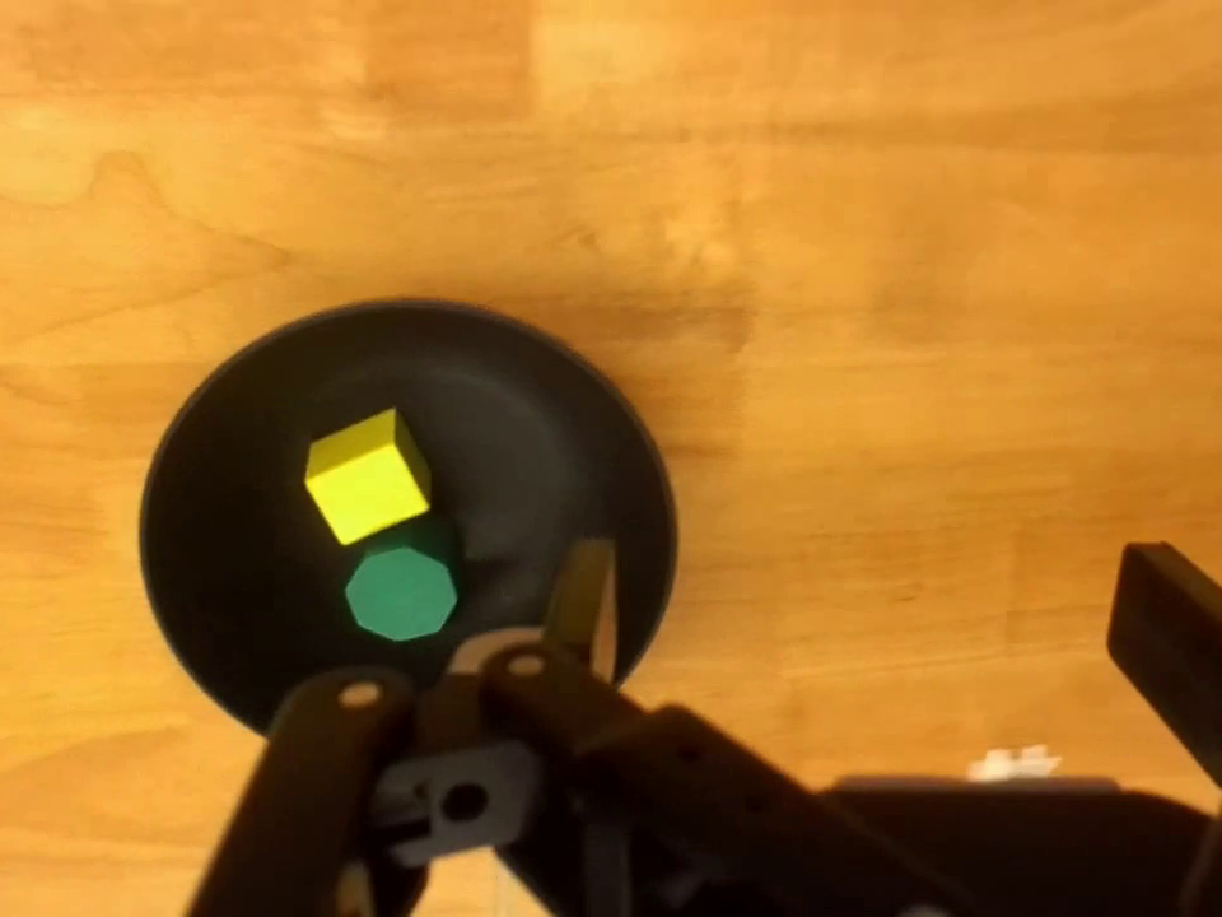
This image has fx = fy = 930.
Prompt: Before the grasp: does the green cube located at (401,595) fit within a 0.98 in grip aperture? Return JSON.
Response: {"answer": false}

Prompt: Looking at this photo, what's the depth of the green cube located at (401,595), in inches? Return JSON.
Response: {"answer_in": 14}

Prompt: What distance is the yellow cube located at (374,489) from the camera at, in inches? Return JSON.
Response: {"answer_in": 13}

